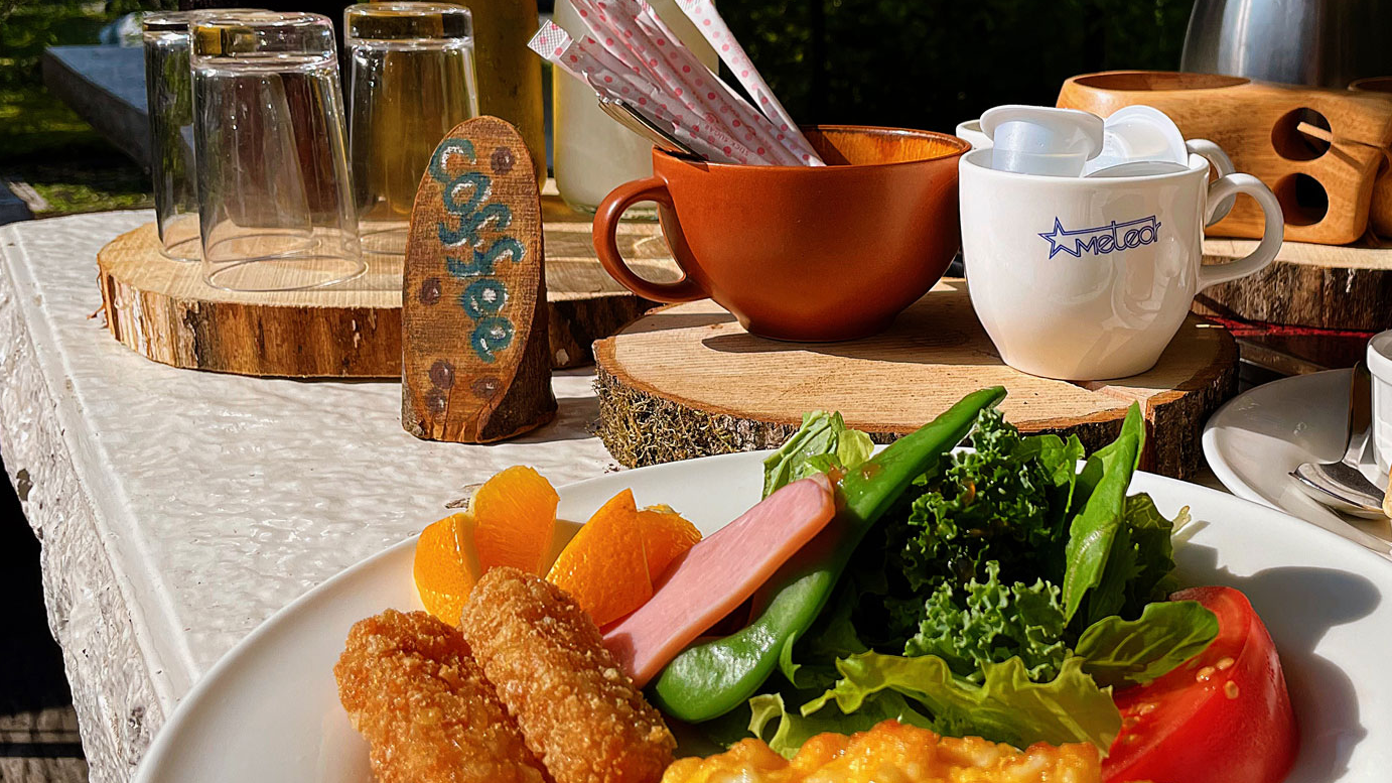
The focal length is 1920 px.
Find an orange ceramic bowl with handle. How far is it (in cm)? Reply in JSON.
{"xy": [802, 230], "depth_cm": 56.8}
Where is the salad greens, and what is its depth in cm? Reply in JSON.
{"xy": [987, 593], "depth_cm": 39.1}
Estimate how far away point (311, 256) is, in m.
0.67
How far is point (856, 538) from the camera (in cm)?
40.9
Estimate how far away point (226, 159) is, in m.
0.64
